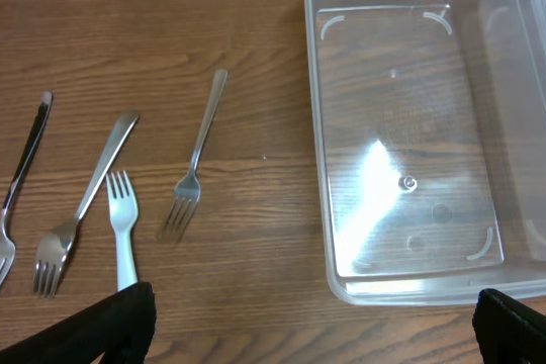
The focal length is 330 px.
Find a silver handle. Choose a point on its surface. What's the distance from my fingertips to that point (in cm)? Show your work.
Where the fingertips would meet: pixel (312, 299), depth: about 9.5 cm
Silver handle: pixel (129, 116), depth: about 32.6 cm
Forward = object depth - fingertip depth = 32.6 - 9.5 = 23.1 cm
Right of the fingertips: about -18.5 cm
Down from the fingertips: about -10.0 cm
Total distance = sqrt(forward^2 + right^2 + down^2) = sqrt(23.1^2 + (-18.5)^2 + (-10.0)^2) = 31.2 cm
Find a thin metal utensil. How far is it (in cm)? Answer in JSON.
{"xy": [188, 187], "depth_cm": 31.1}
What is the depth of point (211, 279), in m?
0.291
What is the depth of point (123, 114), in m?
0.327
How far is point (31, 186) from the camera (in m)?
0.307
